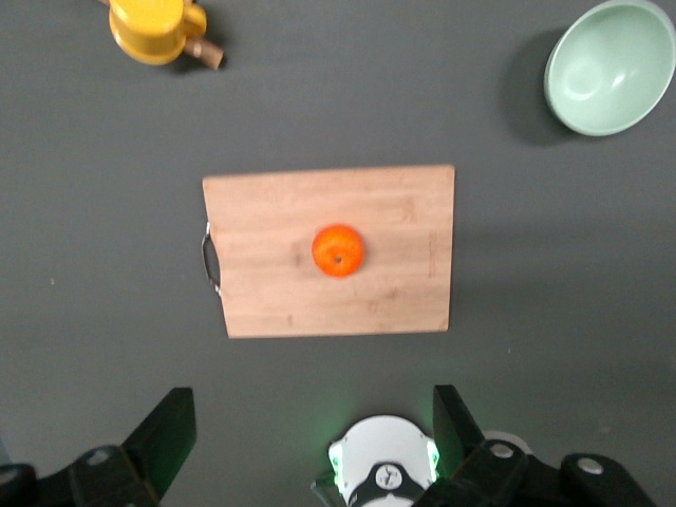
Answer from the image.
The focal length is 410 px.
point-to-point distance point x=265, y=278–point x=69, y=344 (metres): 0.342
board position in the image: x=269, y=285
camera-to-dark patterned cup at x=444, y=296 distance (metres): dark patterned cup not found
